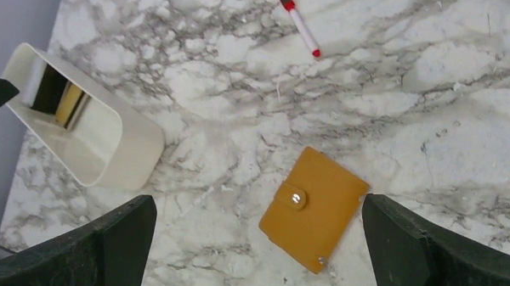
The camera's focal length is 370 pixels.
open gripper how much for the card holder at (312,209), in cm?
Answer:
About 8.0cm, judging by the image.
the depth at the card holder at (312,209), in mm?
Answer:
The camera is 373mm from the card holder at (312,209).
